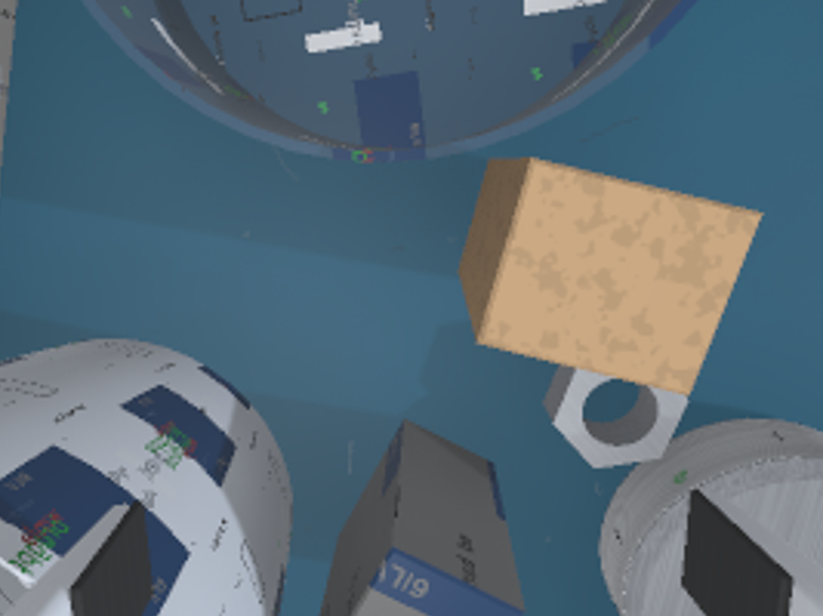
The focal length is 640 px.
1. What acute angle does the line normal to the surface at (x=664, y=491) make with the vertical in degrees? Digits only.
89
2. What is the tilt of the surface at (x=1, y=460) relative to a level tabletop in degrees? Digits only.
87
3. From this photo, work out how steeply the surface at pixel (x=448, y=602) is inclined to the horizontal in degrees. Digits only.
0
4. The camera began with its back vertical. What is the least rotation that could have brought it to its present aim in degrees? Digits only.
77
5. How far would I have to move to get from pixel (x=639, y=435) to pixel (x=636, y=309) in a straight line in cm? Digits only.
9
